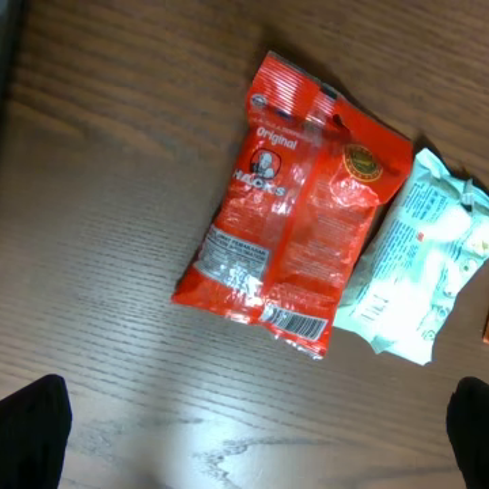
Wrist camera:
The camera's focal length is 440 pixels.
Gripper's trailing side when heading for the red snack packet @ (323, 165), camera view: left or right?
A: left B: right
A: left
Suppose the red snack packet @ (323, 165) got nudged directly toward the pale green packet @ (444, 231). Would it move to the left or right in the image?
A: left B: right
B: right
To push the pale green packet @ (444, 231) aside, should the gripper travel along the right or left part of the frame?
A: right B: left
A: right
